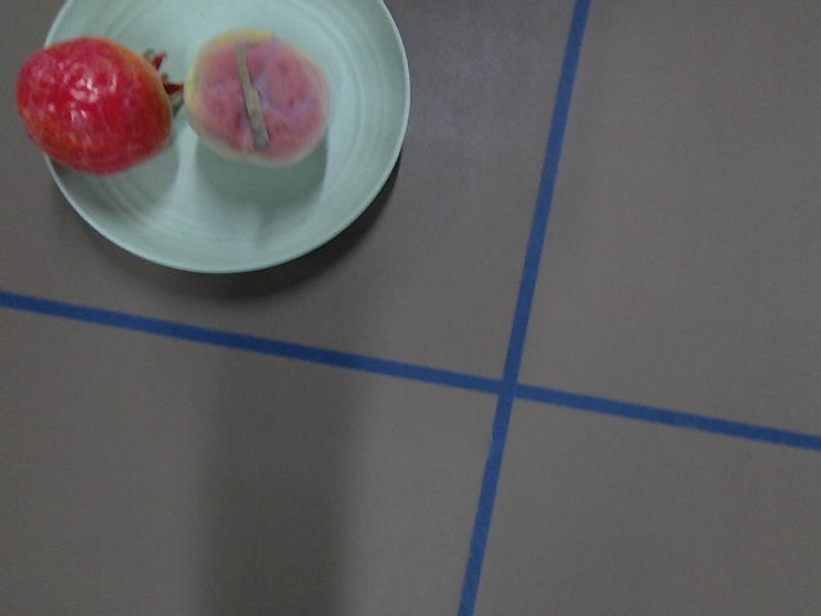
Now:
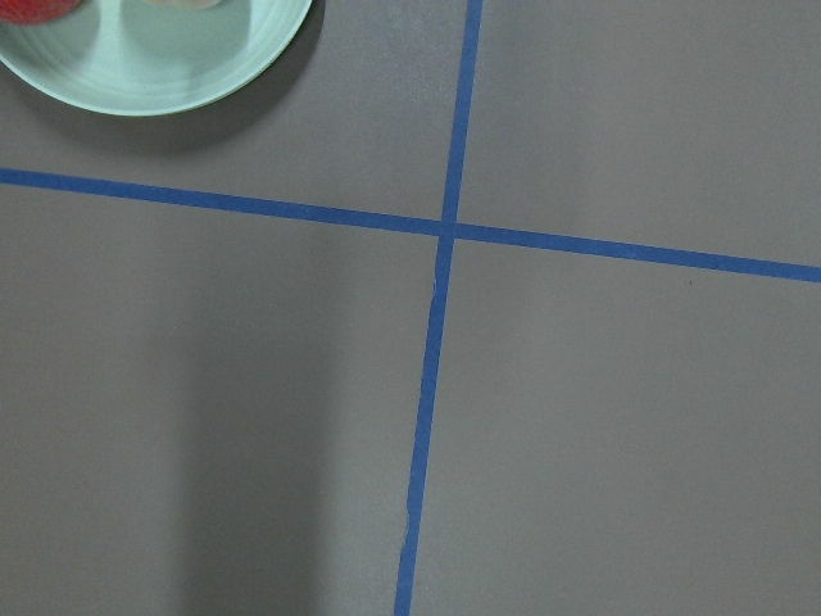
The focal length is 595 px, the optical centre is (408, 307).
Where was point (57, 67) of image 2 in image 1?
[129, 211]
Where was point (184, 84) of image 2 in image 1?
[253, 232]
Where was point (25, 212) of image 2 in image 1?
[85, 349]
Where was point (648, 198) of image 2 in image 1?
[710, 368]
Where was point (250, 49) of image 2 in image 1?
[323, 201]
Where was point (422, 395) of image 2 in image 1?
[474, 559]
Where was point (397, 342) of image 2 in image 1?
[451, 502]
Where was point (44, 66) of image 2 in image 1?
[116, 210]
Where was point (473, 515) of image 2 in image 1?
out of view
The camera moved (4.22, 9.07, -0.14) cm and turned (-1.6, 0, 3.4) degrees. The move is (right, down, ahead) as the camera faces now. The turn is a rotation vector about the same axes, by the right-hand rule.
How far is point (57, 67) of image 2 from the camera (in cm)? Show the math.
Same point in image 1: (129, 211)
Lens distortion: small
Without the rotation = (129, 211) rotated by (1.6, 0, -3.4) degrees = (122, 211)
Shift in y = 211 - 67 = 144 px
Pixels from centre = 211 - 307 = -96 px
Depth = (focal length × move down - pixels from centre × move ahead) / shift = (595 × 9.07 - (-96) × (-0.14)) / 144 = (5396.65 - 13.44) / 144 = 5383.21 / 144 = 37.4 cm
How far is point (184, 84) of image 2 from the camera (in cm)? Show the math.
Same point in image 1: (253, 232)
Lens distortion: small
Without the rotation = (253, 232) rotated by (1.6, 0, -3.4) degrees = (248, 224)
Shift in y = 224 - 84 = 140 px
Pixels from centre = 224 - 307 = -83 px
Depth = (focal length × move down - pixels from centre × move ahead) / shift = (595 × 9.07 - (-83) × (-0.14)) / 140 = (5396.65 - 11.62) / 140 = 5385.03 / 140 = 38.5 cm
